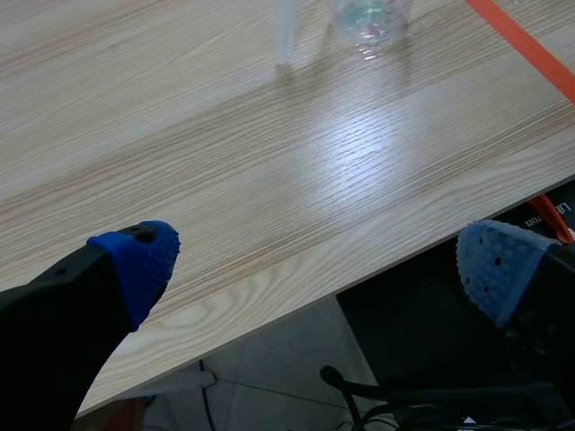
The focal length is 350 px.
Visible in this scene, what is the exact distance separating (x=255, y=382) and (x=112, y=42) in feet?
2.63

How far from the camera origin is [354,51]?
1.062 feet

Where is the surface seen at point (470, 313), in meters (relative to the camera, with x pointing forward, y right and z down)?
(0.433, 0.222, 0.113)

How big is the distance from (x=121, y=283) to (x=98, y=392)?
210 millimetres

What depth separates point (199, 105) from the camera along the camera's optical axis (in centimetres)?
32.4

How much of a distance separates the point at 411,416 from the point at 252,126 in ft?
1.19

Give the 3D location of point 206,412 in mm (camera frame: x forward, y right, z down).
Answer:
(885, -212, 481)

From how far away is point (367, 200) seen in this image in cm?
26.9

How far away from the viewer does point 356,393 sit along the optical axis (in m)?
0.44

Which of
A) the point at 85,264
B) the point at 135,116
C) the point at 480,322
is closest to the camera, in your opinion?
the point at 85,264

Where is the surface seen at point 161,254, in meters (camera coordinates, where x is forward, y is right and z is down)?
(0.096, -0.035, 0.009)

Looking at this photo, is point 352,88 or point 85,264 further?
point 352,88

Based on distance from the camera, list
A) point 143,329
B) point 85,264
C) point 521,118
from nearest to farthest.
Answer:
point 85,264
point 143,329
point 521,118

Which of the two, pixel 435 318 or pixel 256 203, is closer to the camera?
pixel 256 203

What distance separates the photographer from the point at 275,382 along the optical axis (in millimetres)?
888

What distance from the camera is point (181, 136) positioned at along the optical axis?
313 mm

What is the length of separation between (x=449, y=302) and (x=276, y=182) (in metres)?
0.30

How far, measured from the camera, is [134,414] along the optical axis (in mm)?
854

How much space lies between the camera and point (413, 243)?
0.828ft

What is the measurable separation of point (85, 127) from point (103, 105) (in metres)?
0.03

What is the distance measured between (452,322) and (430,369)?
0.06m

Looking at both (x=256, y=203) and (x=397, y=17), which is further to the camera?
(x=397, y=17)

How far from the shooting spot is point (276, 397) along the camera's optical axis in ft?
2.88
